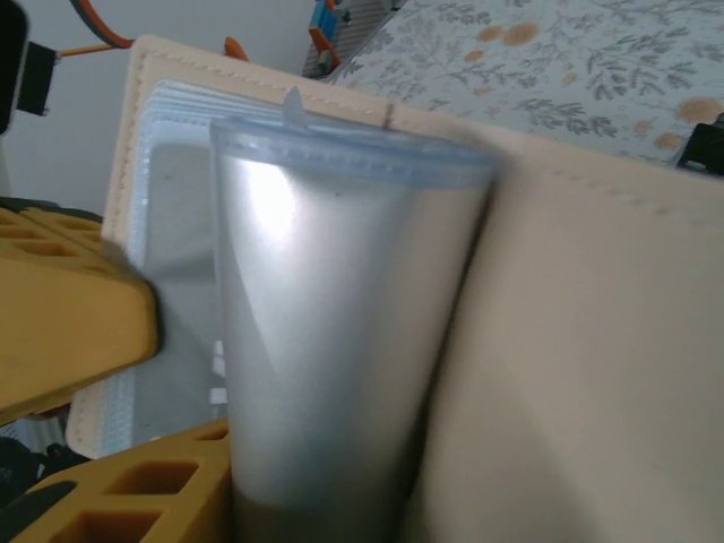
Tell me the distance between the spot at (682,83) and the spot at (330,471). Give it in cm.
47.3 cm
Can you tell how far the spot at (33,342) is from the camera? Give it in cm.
8.9 cm
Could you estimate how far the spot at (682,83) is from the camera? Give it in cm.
38.7 cm
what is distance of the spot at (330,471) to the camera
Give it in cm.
6.2 cm
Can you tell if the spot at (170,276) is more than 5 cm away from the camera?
yes
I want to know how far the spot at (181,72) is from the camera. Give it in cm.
9.3 cm
